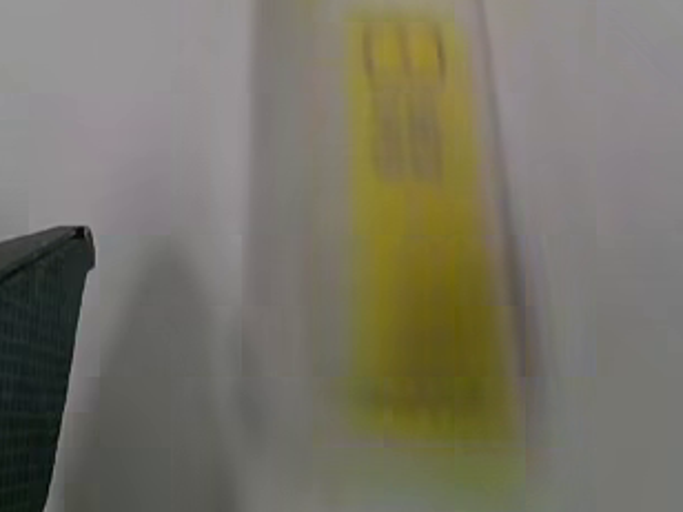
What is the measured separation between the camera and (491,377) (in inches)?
4.43

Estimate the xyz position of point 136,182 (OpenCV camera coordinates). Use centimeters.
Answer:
(-3.0, -1.1, 12.8)

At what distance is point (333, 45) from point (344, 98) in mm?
11

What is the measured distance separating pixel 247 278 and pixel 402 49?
4.3 centimetres

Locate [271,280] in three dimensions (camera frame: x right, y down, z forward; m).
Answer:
(-0.010, 0.003, 0.125)

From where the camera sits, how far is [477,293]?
0.119 meters

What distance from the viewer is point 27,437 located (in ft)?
0.268

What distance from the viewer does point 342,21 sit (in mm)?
140

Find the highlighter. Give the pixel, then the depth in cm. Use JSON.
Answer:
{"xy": [409, 156], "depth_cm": 12.7}

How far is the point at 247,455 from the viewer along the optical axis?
11.6cm

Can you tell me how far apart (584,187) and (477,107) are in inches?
0.83

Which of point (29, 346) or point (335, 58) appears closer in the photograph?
point (29, 346)

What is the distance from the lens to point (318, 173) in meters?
0.130

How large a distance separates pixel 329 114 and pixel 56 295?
5.8 centimetres

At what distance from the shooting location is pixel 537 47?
5.90 inches

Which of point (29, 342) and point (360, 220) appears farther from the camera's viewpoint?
point (360, 220)

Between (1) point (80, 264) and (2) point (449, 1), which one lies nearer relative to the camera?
(1) point (80, 264)

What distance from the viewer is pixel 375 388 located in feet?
0.375
